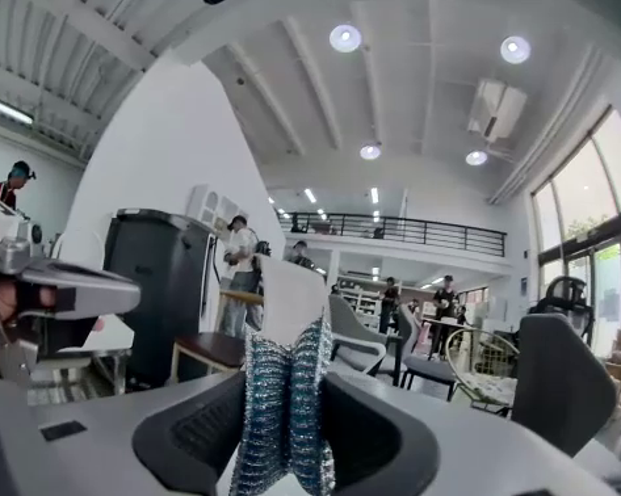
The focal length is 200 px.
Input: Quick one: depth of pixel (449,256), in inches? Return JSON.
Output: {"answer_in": 191}
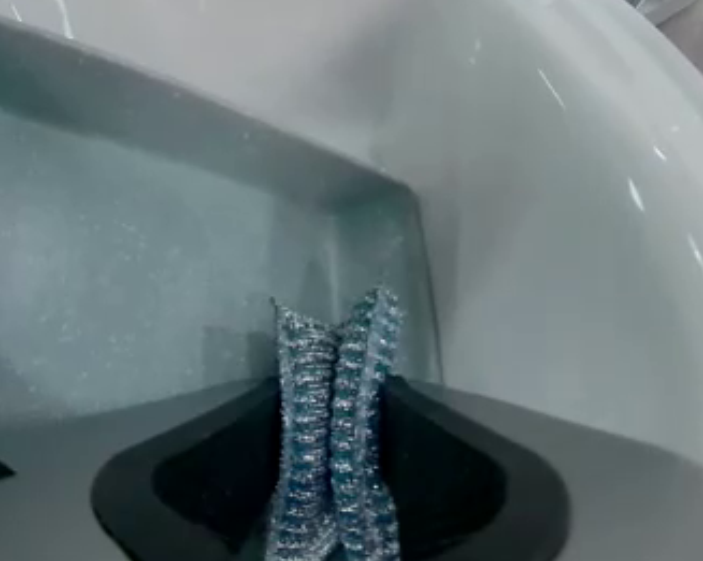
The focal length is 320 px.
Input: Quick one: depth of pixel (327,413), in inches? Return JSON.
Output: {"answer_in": 4}
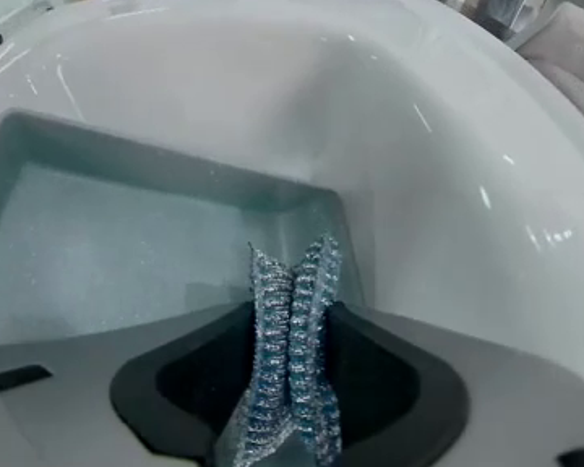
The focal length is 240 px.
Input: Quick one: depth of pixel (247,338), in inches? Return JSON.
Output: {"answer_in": 4}
